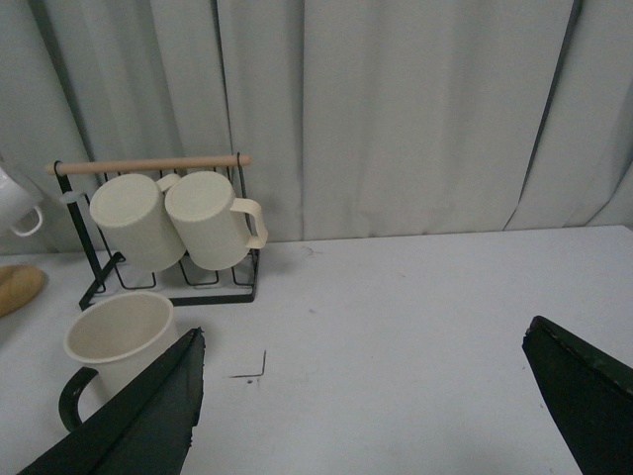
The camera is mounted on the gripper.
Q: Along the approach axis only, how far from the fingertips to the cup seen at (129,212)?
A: Approx. 11.8in.
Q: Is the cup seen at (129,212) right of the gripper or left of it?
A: Left.
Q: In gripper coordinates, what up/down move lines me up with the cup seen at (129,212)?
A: 4.4in down.
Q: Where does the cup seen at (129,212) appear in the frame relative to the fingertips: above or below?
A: Above.
